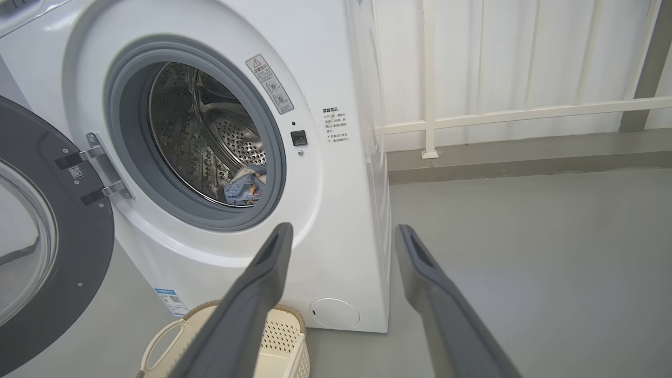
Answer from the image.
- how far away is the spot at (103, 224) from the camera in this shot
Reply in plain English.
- 45.3 cm.
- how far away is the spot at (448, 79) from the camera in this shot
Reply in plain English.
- 98.0 cm.
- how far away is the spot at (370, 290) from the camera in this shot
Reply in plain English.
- 46.1 cm.
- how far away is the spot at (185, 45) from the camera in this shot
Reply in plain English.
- 33.6 cm.
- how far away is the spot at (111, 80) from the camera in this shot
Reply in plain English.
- 38.0 cm.
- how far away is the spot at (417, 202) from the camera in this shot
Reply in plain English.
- 97.7 cm.
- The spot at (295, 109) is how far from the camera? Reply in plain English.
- Its depth is about 35.4 cm.
